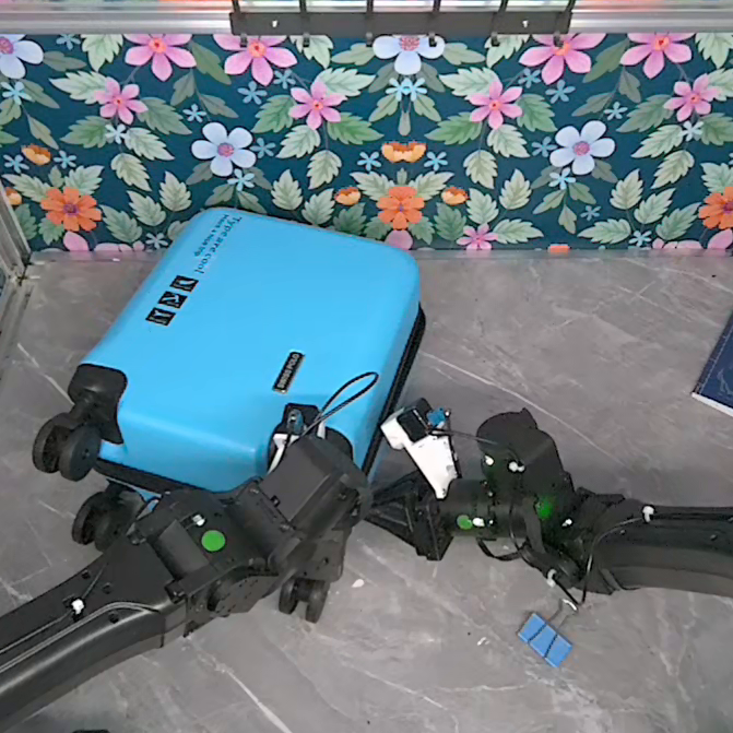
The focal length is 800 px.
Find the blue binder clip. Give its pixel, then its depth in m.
(534, 631), 0.854 m
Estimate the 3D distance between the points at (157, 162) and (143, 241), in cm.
16.4
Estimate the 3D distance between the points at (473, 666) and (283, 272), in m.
0.479
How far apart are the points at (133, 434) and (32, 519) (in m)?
0.258
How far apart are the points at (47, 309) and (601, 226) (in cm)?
83.7
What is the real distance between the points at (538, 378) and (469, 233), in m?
0.268
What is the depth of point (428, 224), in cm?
122.0
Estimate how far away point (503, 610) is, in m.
0.889
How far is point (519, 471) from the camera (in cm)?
70.3
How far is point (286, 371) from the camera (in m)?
0.815
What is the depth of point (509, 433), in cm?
72.1
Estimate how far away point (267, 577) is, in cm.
54.7
